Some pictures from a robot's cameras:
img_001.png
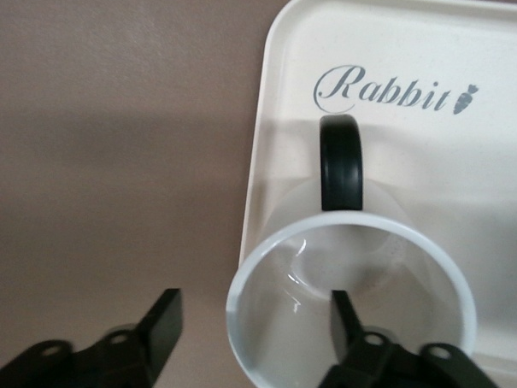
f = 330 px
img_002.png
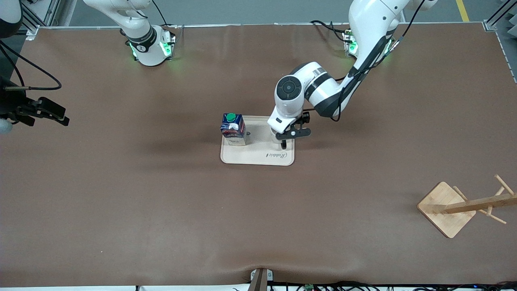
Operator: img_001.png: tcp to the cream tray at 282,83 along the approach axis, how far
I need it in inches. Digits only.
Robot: 1.4
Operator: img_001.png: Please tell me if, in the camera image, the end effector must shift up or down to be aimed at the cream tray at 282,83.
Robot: up
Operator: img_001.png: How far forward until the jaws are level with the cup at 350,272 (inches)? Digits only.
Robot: 1.9
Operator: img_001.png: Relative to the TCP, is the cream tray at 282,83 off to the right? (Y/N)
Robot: Y
